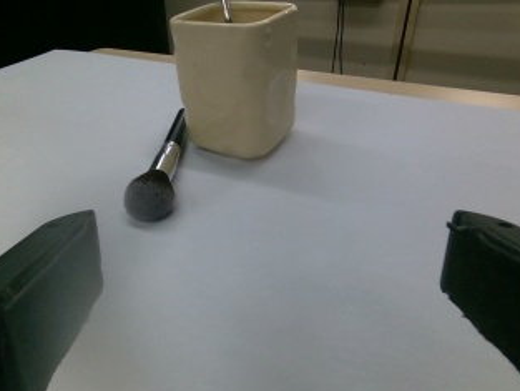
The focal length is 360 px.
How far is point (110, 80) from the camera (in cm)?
49.8
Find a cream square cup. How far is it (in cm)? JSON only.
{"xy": [238, 77], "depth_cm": 25.9}
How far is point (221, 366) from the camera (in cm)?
16.7
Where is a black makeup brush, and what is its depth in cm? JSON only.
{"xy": [158, 173], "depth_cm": 25.7}
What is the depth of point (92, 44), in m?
1.15
